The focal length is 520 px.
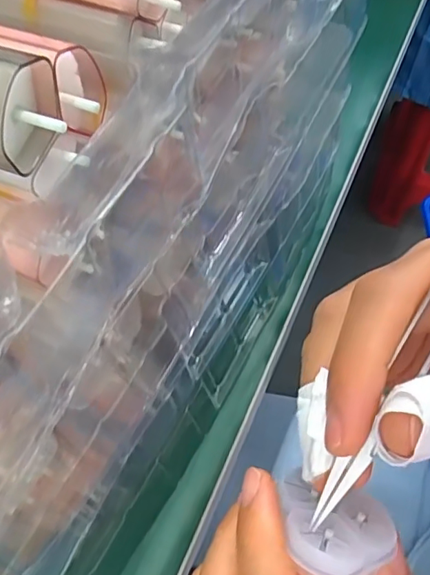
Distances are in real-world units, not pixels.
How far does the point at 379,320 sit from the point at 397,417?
2.6 centimetres

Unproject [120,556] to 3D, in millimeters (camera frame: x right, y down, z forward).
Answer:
(-39, 112, 213)

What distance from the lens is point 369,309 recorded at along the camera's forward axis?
0.447 feet

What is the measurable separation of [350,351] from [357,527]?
0.055 metres

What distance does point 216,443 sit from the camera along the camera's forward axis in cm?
24.4

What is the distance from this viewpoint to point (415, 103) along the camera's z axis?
1049mm

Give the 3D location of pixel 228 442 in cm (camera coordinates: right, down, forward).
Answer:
(0.7, 7.4, 24.5)

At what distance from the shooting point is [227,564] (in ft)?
0.492

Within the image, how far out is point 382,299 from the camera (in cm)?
13.6

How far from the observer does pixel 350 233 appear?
1.188 meters

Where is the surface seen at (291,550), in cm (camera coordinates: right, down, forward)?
(2.1, 7.1, 13.8)

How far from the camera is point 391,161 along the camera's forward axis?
1144 millimetres

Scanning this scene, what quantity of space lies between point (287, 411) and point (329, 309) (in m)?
0.290

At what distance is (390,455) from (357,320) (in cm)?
3.4

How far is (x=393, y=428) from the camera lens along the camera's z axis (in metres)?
0.121

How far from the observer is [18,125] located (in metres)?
0.113
